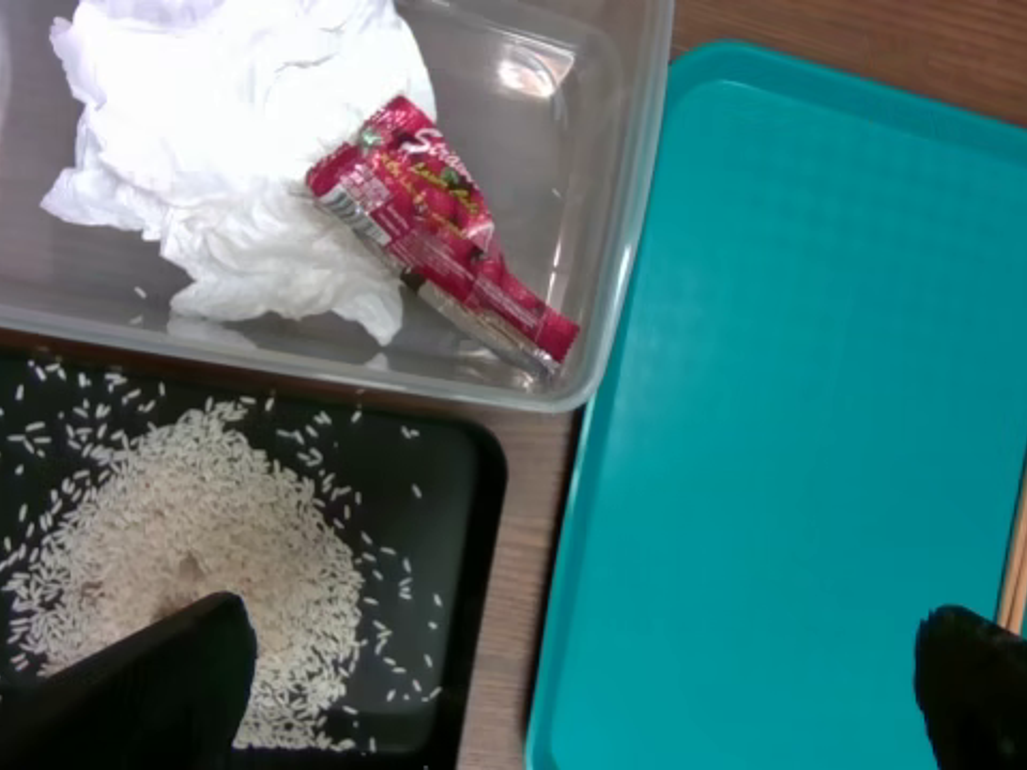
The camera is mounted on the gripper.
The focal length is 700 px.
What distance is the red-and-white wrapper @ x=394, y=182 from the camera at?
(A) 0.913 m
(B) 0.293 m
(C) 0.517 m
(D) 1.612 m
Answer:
(B) 0.293 m
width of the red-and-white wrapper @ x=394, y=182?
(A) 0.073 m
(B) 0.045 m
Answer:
(B) 0.045 m
